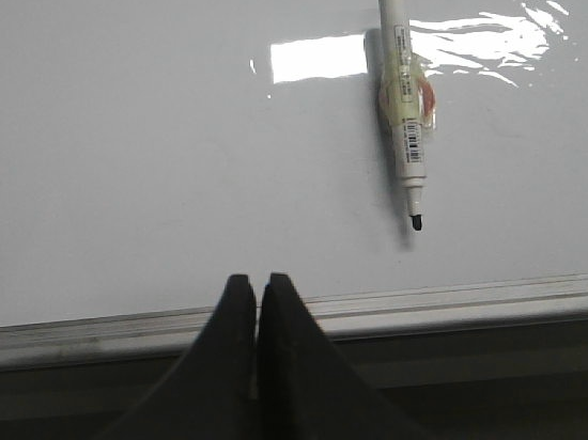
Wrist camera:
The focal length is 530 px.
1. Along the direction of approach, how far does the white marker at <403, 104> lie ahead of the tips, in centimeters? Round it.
about 17 centimeters
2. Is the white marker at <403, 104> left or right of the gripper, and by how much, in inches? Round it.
right: 3 inches
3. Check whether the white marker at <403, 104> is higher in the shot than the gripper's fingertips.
yes
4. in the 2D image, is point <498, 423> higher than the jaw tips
no
